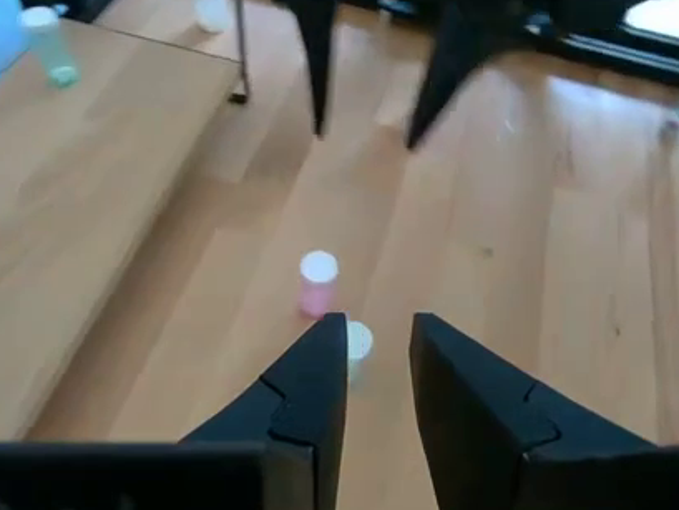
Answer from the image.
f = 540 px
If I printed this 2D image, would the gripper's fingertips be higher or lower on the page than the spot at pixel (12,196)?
lower
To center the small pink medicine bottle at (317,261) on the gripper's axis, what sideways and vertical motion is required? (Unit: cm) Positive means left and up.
(+1.9, -8.1)
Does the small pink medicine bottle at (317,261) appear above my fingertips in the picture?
yes
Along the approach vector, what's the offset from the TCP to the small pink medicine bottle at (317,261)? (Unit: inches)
10.3
